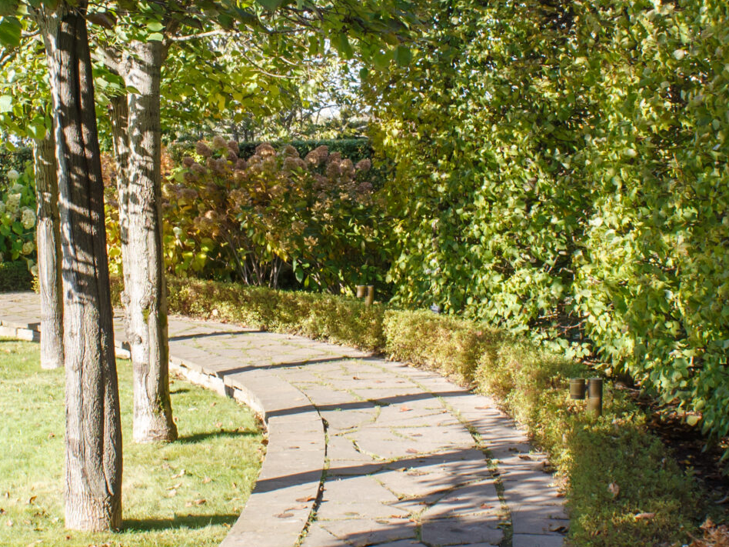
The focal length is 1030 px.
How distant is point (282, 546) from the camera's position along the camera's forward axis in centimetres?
563

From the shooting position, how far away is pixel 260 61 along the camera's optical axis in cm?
969

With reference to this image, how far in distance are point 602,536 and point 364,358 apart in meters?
6.92

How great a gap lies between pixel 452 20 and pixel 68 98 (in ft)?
20.2

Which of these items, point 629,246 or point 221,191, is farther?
point 221,191

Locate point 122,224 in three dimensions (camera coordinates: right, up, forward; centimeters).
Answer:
(-193, 40, 802)

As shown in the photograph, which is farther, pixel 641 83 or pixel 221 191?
pixel 221 191

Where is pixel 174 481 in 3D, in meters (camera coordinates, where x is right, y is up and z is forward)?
(-1.33, -1.42, 7.12)

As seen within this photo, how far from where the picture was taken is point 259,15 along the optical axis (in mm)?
7096

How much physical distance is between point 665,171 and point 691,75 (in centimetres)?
77

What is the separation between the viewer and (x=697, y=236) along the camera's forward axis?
6.50 meters

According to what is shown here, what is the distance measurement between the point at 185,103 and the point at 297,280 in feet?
11.9

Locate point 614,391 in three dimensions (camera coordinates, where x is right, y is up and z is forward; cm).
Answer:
(184, -86, 792)

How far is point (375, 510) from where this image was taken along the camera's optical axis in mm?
6237

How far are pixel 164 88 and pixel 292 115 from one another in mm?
16637

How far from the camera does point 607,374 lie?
9.30 meters

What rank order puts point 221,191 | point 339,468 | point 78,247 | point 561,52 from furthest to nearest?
point 221,191 > point 561,52 > point 339,468 > point 78,247

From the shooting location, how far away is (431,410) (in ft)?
29.1

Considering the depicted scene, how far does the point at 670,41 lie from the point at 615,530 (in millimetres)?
3548

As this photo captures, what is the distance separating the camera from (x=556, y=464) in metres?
6.95

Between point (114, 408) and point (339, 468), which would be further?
point (339, 468)

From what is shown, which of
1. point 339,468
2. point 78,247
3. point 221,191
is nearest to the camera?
point 78,247

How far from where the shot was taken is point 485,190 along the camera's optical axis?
33.8ft
